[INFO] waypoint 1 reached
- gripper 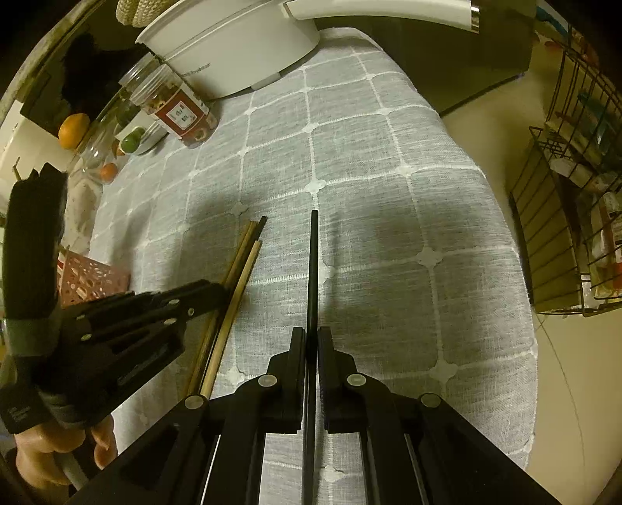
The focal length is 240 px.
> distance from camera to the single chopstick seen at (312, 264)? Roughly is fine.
Close to 143 mm.
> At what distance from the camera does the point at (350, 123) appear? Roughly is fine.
About 181 mm.
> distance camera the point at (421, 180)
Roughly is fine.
Close to 150 mm.
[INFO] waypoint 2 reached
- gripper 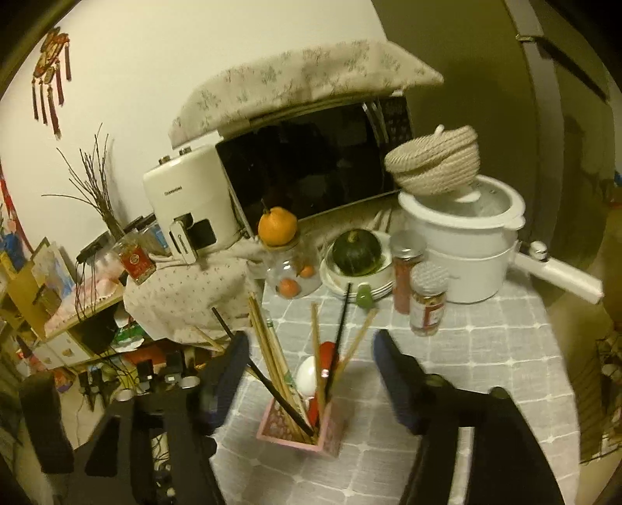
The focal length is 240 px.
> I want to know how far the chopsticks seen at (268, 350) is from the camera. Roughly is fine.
Approximately 248 mm.
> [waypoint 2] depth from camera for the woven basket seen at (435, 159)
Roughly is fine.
285 mm from the camera.
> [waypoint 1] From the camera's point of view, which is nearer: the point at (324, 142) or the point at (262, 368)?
The point at (262, 368) is in front.
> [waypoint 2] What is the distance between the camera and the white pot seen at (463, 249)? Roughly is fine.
It's roughly 305 mm from the lens.
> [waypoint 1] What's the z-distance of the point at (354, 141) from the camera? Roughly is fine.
Its depth is about 176 mm.
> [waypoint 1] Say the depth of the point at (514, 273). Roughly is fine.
It's about 115 mm away.
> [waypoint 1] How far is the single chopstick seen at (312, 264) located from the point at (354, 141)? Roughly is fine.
Somewhere around 115 mm.
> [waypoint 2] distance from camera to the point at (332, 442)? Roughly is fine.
The depth is 237 mm.
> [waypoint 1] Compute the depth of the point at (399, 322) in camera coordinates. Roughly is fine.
Estimated at 135 mm.
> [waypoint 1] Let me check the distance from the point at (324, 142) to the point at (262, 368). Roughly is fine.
The distance is about 188 mm.
